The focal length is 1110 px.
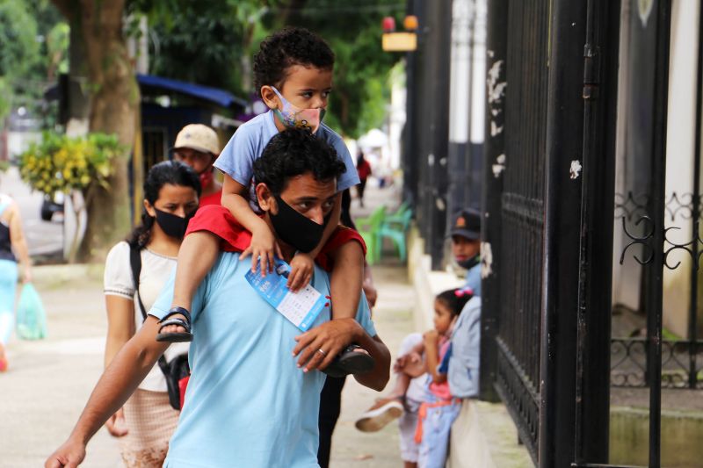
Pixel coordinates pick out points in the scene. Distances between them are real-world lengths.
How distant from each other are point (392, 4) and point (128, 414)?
92.5ft

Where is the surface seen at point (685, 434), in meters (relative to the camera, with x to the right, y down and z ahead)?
(1.55, 0.93, 5.15)

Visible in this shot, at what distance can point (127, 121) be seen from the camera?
16.3 meters

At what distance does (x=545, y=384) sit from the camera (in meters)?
3.53

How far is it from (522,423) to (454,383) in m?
1.23

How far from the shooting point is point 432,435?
19.1 feet

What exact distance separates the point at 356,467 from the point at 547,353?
3220 millimetres

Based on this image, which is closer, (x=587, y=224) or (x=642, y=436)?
(x=587, y=224)

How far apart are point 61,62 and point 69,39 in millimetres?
50046

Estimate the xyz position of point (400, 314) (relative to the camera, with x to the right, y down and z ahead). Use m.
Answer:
(0.55, 0.91, 12.57)

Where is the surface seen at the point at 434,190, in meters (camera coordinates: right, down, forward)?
(0.92, -0.48, 12.30)

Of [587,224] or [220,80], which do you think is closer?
[587,224]

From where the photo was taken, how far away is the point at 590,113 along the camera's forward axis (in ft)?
11.1

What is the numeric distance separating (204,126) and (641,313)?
454 centimetres

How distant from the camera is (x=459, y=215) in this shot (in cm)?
717

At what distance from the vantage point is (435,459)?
5797 millimetres

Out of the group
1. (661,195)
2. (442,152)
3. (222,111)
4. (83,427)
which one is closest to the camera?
(83,427)

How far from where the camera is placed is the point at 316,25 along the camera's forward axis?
31.0m

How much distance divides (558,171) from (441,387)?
9.24 feet

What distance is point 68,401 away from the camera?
809 centimetres

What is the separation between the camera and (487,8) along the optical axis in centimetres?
564

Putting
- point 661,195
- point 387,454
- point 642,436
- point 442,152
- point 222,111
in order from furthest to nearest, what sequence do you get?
point 222,111, point 442,152, point 387,454, point 642,436, point 661,195

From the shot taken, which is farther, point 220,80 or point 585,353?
point 220,80
